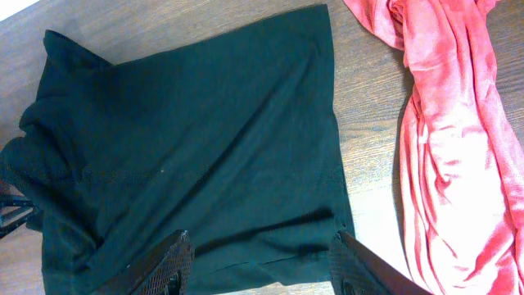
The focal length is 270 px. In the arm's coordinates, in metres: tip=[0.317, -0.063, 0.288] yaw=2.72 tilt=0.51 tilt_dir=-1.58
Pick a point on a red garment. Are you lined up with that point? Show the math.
Red garment: at (461, 150)
Where the gripper would land: (305, 179)
Gap right in the image ≈ 0.189 m
Gap up in the image ≈ 0.042 m
Image right, in the arm's axes = (cos(yaw), sin(yaw)) = (cos(2.72), sin(2.72)) = (-0.912, 0.409)
Image up, in the arm's axes = (-sin(yaw), cos(yaw)) = (-0.409, -0.912)
Move = gap right × image right + gap up × image up = 0.189 × (-0.912, 0.409) + 0.042 × (-0.409, -0.912) = (-0.190, 0.039) m
Goal = tip + move = (0.317, -0.063) + (-0.190, 0.039) = (0.127, -0.024) m
Distance to move = √((-0.190)² + 0.039²) = 0.194 m
Lined up (within 0.02 m)? 0.194 ≥ 0.02, so no
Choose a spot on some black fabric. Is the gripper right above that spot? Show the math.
Black fabric: at (181, 138)
Where the gripper would land: (305, 179)
Gap right in the image ≈ -0.195 m
Gap up in the image ≈ 0.059 m
Image right, in the arm's axes = (cos(yaw), sin(yaw)) = (cos(2.72), sin(2.72)) = (-0.912, 0.409)
Image up, in the arm's axes = (-sin(yaw), cos(yaw)) = (-0.409, -0.912)
Move = gap right × image right + gap up × image up = -0.195 × (-0.912, 0.409) + 0.059 × (-0.409, -0.912) = (0.154, -0.134) m
Goal = tip + move = (0.317, -0.063) + (0.154, -0.134) = (0.471, -0.197) m
Distance to move = √(0.154² + (-0.134)²) = 0.204 m
Lined up (within 0.02 m)? 0.204 ≥ 0.02, so no
